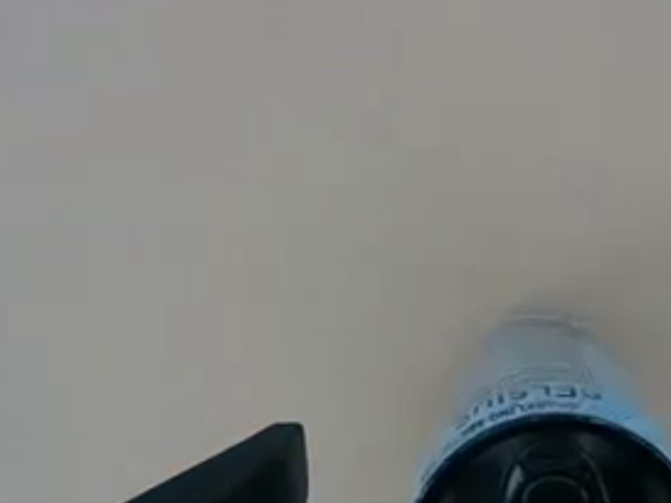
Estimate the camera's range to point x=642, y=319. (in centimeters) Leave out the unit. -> 29
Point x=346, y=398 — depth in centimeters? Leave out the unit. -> 31
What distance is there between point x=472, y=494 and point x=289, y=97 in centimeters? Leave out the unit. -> 21
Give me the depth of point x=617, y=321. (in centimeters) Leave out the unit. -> 29
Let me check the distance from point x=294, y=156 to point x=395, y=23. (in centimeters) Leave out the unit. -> 6
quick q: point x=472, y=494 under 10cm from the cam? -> no
